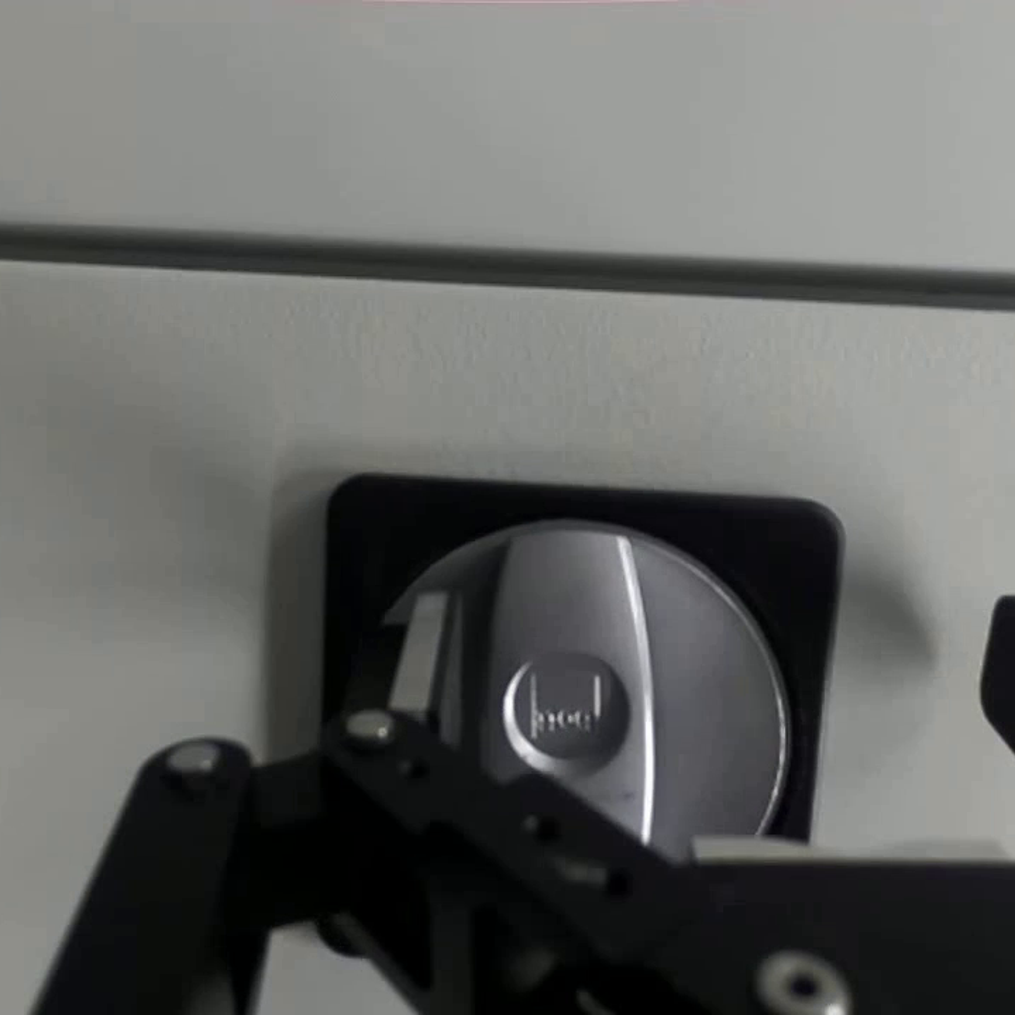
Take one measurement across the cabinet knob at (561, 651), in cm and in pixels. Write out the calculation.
Physical span ≈ 7.0 cm
Opposite edges: (410, 585), (788, 751)
Span in the image = sqrt((788 - 410)^2 + (751 - 585)^2) = 413 px
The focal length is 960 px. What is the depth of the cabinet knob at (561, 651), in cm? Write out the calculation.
Distance from the camera = focal length * physical span / span in the image = 960 * 7.0 / 413 = 16.3 cm
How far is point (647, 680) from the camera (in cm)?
15.6
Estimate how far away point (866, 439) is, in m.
0.163
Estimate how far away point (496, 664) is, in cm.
15.5
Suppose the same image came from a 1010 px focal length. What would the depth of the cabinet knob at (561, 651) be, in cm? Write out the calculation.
Distance from the camera = focal length * physical span / span in the image = 1010 * 7.0 / 413 = 17.1 cm
